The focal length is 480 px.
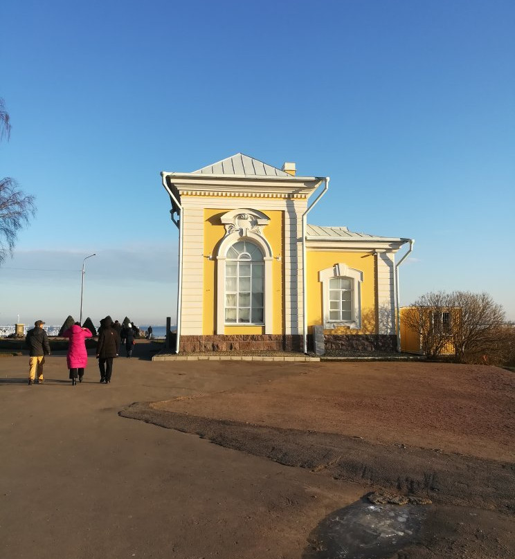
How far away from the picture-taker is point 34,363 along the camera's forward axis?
10.1 metres

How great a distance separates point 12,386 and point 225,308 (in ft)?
25.9

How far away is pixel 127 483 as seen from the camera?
4562 millimetres

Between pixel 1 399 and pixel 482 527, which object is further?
pixel 1 399

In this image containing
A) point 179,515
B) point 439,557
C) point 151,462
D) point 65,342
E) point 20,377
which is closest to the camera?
point 439,557

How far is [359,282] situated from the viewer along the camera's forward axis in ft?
61.1

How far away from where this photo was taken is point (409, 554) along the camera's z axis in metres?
3.32

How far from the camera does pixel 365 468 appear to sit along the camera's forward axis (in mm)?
5047

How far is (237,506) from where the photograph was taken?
4.07 m

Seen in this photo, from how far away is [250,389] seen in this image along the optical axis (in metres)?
10.1

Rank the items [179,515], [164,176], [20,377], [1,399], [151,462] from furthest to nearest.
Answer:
[164,176] > [20,377] > [1,399] > [151,462] > [179,515]

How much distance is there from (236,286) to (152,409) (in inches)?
367

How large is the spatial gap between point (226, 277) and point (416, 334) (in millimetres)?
8016

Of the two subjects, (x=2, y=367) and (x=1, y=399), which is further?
(x=2, y=367)

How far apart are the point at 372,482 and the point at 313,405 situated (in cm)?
386

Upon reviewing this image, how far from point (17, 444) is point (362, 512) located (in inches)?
167

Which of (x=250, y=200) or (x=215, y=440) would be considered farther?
(x=250, y=200)

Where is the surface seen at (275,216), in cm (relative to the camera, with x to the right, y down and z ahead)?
(65, -223, 1703)

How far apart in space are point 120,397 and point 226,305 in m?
8.07

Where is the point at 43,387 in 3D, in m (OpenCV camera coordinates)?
(-4.37, 2.21, 9.76)

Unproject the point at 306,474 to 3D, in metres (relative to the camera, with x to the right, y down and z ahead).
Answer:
(0.50, 1.99, 4.88)

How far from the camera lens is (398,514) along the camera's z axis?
13.1ft

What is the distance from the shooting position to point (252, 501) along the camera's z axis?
417 centimetres
